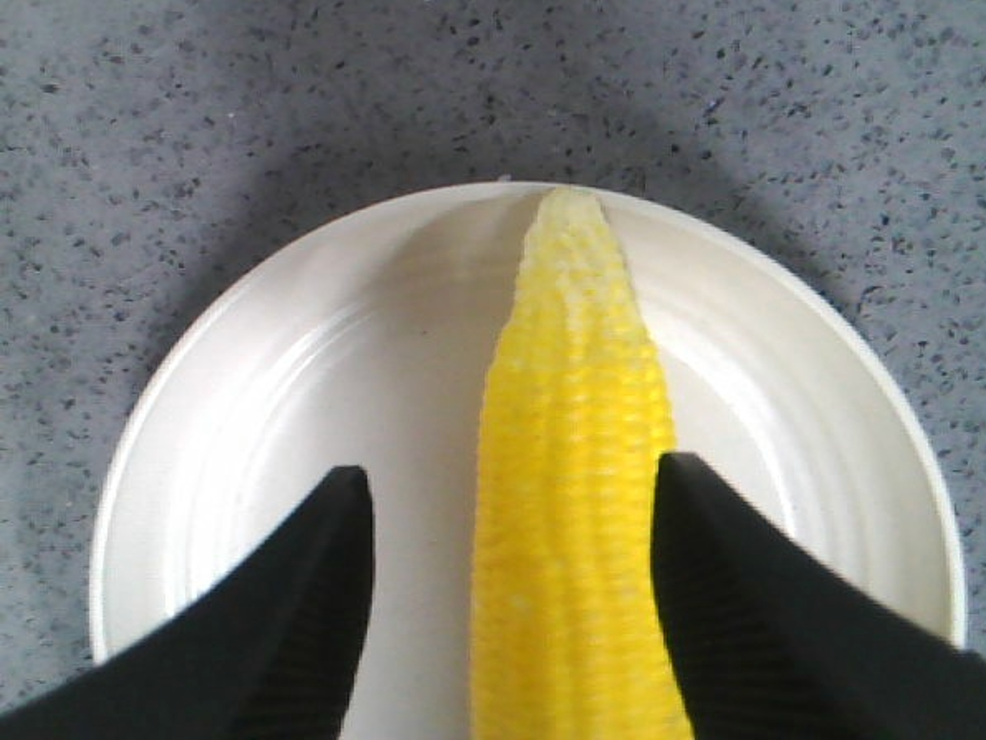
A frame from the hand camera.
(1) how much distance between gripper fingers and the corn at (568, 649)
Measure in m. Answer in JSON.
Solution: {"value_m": 0.060}
